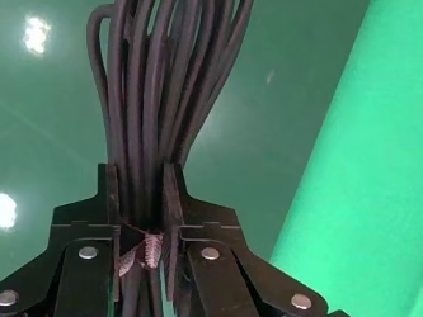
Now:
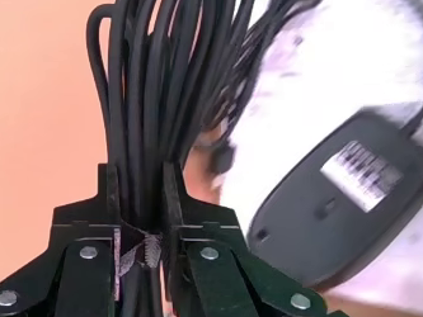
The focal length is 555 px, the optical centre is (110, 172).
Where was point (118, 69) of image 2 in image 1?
moved
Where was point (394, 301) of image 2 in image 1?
out of view
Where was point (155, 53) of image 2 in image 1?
moved
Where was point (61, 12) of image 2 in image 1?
out of view
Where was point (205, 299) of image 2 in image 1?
on the gripper
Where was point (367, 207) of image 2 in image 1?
out of view
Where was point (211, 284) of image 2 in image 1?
on the gripper
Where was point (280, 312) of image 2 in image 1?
on the gripper
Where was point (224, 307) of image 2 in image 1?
on the gripper
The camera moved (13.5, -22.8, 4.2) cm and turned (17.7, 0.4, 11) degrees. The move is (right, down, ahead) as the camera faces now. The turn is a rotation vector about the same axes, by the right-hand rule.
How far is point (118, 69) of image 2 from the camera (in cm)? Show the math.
In image 1: it moved, so can't triangulate
Estimated depth ≈ 15.9 cm
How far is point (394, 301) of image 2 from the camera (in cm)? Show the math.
In image 1: out of view, so can't triangulate
Estimated depth ≈ 27.2 cm
